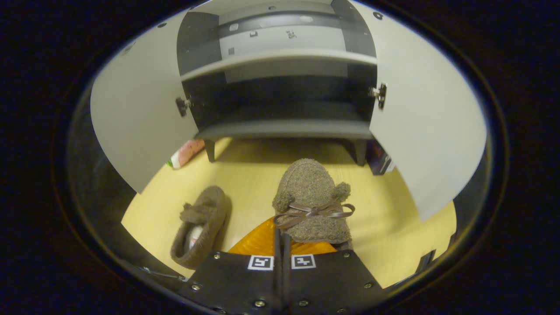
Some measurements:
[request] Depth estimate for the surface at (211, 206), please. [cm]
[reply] 23.8
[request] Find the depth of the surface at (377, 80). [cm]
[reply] 19.6
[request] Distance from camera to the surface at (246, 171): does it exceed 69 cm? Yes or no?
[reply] no
